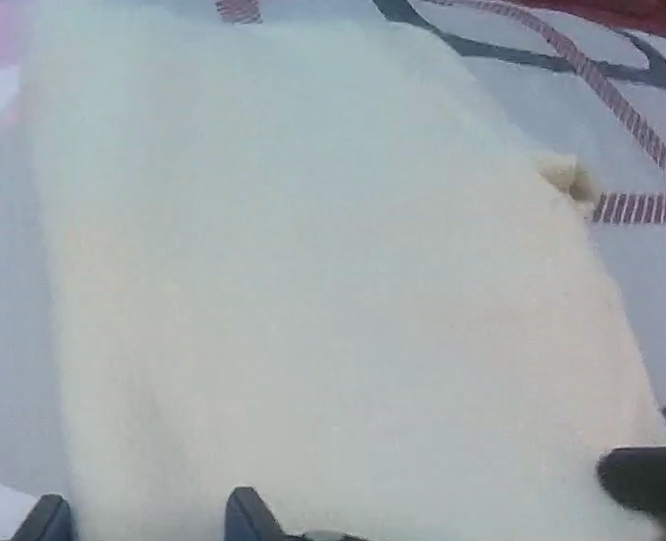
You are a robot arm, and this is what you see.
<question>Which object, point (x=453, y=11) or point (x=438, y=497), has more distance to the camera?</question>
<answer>Point (x=453, y=11)</answer>
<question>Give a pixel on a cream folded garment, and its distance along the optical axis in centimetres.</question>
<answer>(x=287, y=270), 19.6 cm</answer>
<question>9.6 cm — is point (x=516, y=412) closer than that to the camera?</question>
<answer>No</answer>
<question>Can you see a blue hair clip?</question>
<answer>No</answer>
